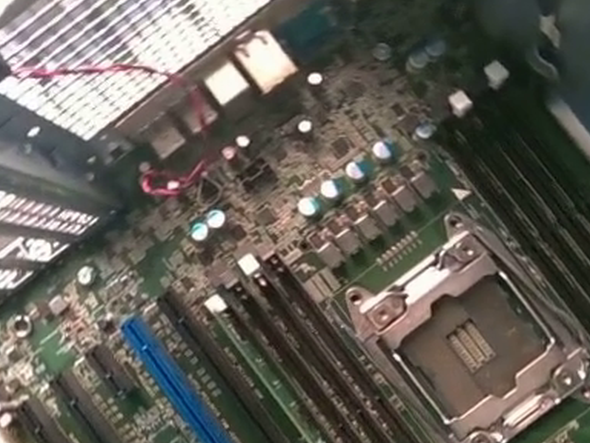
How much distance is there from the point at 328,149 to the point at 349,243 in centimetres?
4.5

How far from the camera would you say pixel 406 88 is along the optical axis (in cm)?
28.1

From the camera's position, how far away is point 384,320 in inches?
10.35

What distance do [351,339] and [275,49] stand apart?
12.9 centimetres

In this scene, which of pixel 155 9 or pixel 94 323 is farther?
pixel 94 323

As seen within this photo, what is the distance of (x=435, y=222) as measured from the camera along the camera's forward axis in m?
0.27

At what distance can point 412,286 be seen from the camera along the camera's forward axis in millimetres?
266

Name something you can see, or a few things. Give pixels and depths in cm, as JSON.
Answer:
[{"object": "CPU socket", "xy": [466, 343], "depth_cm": 26.6}]

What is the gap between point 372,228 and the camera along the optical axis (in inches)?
10.61

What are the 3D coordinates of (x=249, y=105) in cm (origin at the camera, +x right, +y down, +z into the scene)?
(-2.0, -5.2, 27.5)

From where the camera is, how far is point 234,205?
0.923 ft

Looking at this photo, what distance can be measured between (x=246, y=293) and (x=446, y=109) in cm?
11.7

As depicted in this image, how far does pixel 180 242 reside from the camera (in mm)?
281

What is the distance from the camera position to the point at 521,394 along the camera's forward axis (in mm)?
257

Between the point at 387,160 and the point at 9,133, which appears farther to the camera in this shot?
the point at 387,160

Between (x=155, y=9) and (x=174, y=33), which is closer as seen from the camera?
(x=155, y=9)

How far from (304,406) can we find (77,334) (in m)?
0.11

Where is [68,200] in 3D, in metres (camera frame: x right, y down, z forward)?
(-0.086, -0.008, 0.231)
